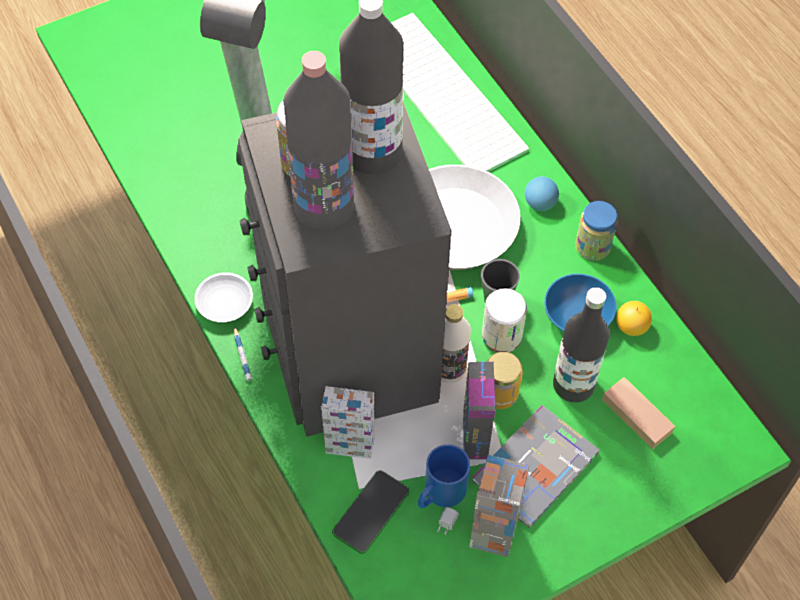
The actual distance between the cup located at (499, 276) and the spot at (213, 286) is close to 53 cm.
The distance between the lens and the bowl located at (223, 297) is 245 cm.
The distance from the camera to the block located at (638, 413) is 230 cm.
